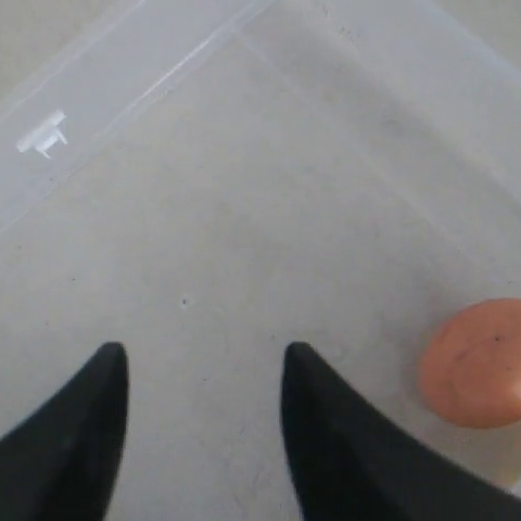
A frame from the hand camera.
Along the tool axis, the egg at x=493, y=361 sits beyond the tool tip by 6 centimetres.
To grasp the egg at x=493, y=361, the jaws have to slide right.
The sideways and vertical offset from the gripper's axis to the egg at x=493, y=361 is 10 centimetres to the right and 4 centimetres down.
